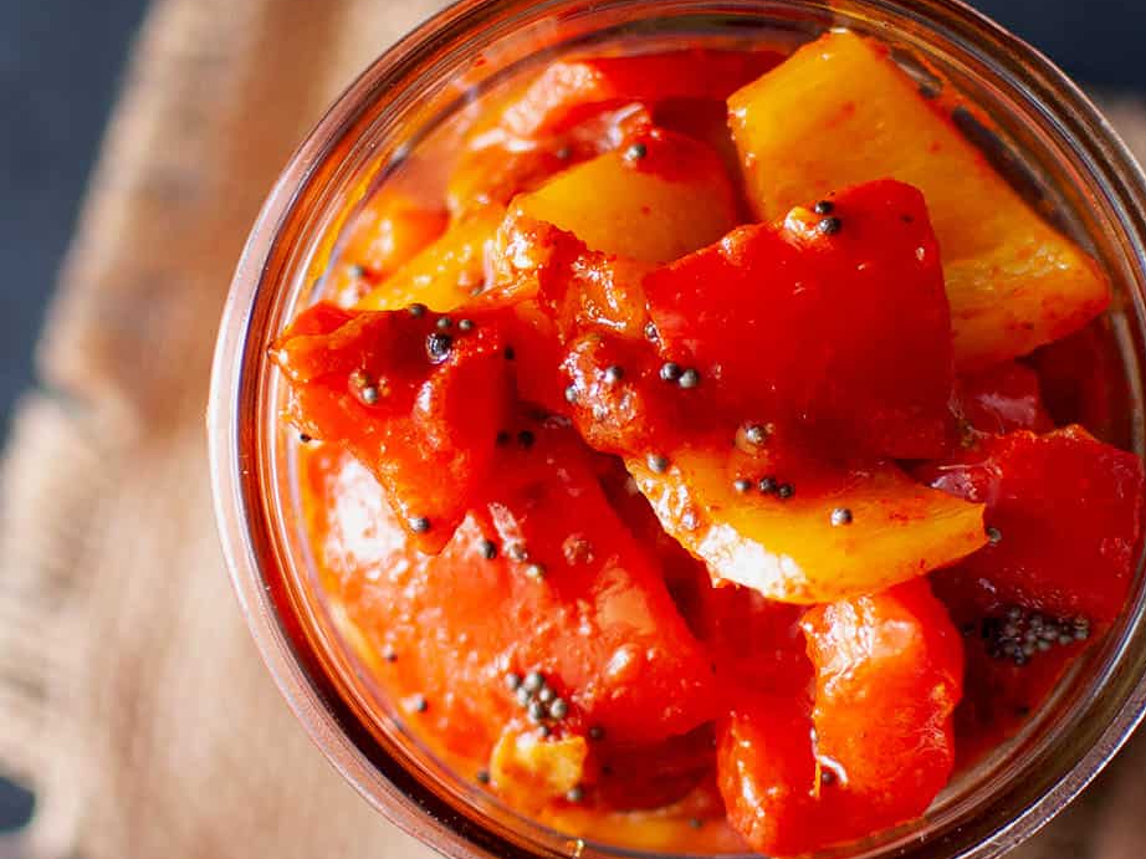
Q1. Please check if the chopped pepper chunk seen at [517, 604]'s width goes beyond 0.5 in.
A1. Yes.

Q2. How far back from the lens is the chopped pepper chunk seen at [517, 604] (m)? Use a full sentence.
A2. The chopped pepper chunk seen at [517, 604] sits 0.239 m from the camera.

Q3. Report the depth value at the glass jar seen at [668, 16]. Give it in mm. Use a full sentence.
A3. In this image, the depth of the glass jar seen at [668, 16] is roughly 267 mm.

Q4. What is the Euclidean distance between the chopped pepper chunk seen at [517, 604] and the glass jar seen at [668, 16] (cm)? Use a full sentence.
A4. In the real scene, the chopped pepper chunk seen at [517, 604] and the glass jar seen at [668, 16] are separated by 6.0 cm, point to point.

